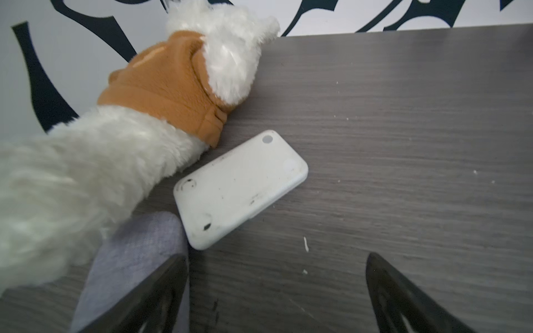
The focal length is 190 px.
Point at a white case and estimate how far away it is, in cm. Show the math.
Pixel: (224, 193)
Edge pixels: (182, 221), (291, 147)
Size in the image = √((291 − 182)² + (221 − 147)²) = 132 px
Real size ≈ 10.7 cm
Depth = focal length × real size ÷ size in the image = 190 × 10.7 ÷ 132 = 15.4 cm
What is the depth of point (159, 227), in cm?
14.0
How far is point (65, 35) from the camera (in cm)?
24.0
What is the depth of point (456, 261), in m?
0.128
